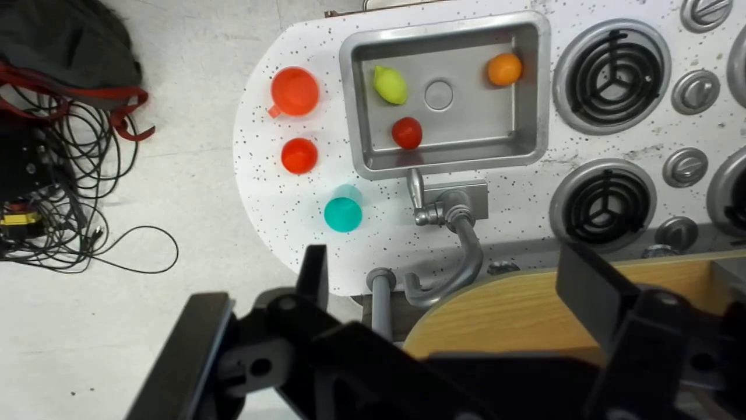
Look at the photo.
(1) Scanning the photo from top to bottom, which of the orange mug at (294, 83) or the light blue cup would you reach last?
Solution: the light blue cup
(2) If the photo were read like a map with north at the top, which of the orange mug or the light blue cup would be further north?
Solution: the orange mug
